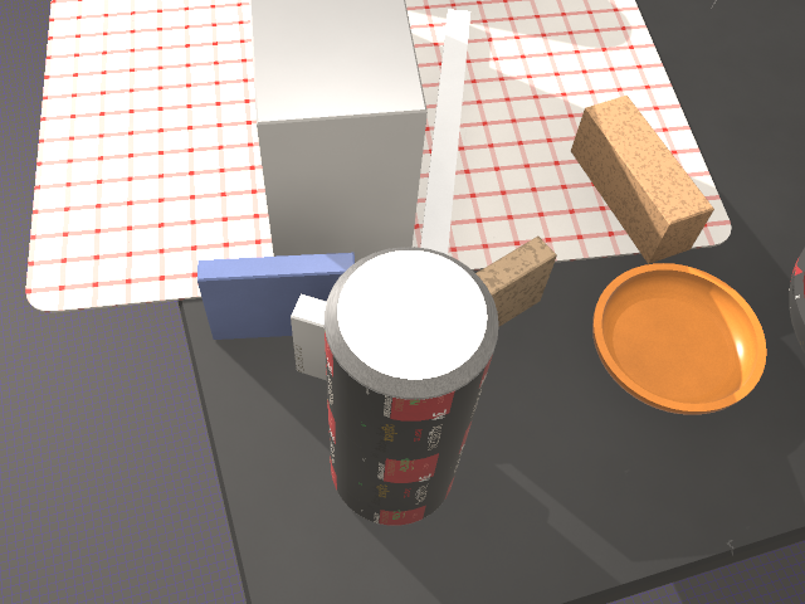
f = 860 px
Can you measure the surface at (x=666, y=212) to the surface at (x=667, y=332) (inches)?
2.2
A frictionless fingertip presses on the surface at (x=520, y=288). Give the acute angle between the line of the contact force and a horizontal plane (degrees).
0
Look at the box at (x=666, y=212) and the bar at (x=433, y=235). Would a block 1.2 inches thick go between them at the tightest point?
Yes.
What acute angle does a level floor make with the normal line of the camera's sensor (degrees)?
59
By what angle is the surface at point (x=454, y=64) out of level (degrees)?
0
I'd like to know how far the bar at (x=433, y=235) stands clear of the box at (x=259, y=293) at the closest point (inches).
1.2
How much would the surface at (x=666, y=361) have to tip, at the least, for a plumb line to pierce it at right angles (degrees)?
0
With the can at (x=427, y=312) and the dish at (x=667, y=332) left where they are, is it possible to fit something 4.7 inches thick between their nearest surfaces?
No.
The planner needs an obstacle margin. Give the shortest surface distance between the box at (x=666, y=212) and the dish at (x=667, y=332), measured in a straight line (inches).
0.3
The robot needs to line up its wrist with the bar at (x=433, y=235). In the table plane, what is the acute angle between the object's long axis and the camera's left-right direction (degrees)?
84
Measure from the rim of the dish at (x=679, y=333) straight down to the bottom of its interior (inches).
0.5
